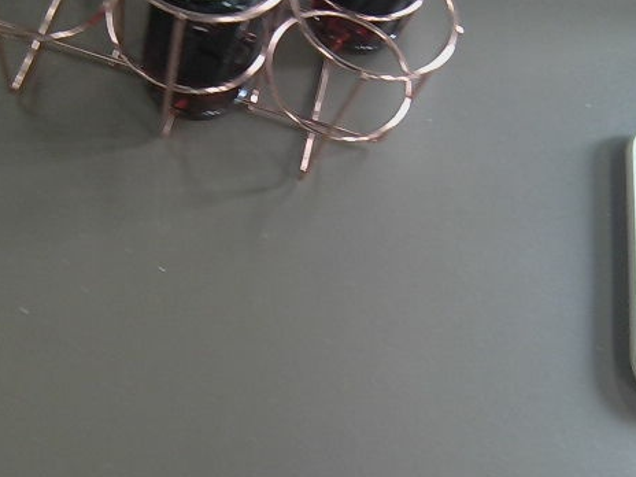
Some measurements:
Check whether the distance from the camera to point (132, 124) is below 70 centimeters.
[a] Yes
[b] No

[a]

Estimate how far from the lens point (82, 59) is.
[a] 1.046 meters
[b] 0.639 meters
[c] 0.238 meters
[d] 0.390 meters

[d]

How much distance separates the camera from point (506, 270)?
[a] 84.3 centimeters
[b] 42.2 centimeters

[b]

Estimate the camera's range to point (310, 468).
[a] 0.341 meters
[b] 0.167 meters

[a]

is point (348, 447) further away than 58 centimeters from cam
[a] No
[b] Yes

[a]

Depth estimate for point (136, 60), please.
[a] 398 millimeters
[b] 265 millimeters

[a]

